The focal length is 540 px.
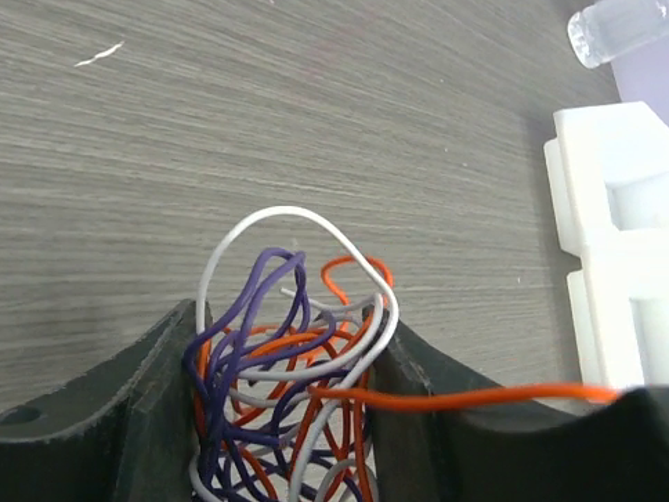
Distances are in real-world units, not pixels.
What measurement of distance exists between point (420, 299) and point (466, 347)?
0.05 metres

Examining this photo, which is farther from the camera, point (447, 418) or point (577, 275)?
point (577, 275)

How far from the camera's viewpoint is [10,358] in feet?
0.52

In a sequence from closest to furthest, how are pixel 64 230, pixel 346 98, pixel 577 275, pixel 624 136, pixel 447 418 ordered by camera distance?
pixel 447 418, pixel 64 230, pixel 346 98, pixel 577 275, pixel 624 136

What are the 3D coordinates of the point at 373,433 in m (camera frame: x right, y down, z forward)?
(0.009, 0.043, 0.127)

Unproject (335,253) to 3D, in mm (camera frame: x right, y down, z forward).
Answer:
(0, 1, 268)

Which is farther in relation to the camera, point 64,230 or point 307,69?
point 307,69

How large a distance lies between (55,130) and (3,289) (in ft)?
0.20

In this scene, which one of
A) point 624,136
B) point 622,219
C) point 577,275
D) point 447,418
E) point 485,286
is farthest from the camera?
point 622,219

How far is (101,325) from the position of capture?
179 mm

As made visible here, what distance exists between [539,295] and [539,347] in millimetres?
42

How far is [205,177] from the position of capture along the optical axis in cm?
22.5

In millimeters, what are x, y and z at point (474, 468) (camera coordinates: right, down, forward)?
(16, 24, 61)

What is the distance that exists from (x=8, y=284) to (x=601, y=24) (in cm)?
64.2

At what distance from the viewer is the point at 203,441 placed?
0.390 ft

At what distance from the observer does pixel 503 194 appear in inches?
16.19

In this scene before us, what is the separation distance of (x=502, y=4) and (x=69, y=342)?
19.27 inches

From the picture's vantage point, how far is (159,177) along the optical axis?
0.21 m

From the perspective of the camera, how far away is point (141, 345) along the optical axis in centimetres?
10.7

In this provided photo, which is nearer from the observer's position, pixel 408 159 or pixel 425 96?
pixel 408 159

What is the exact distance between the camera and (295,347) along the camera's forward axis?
0.429ft

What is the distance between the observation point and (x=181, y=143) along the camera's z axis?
0.725ft

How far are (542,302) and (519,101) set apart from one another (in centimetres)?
17.9
